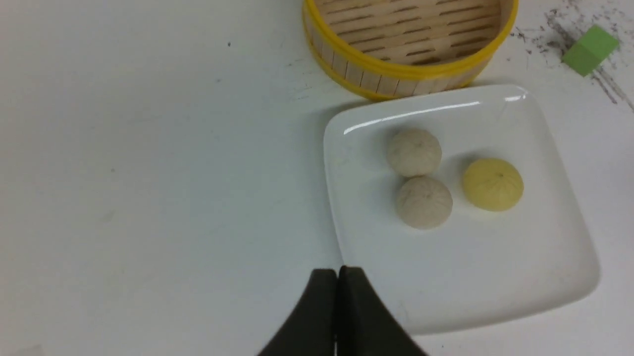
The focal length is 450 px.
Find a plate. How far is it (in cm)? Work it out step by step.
Location: (483, 271)
Edges: (337, 235), (568, 183)
Size in pixels = √((568 − 337)² + (235 − 183)²) = 237 px
True size ≈ 24.0 cm
Distance from the camera = focal length × true size ÷ size in pixels = 450 × 24.0 ÷ 237 = 45.6 cm
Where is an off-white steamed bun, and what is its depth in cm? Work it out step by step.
Location: (414, 152)
Edges: (388, 152), (441, 152)
Size in pixels = 441 − 388 = 53 px
True size ≈ 5.1 cm
Distance from the camera = focal length × true size ÷ size in pixels = 450 × 5.1 ÷ 53 = 43.3 cm
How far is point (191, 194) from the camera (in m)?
0.454
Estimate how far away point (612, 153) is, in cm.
48.2
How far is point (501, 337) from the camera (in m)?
0.420
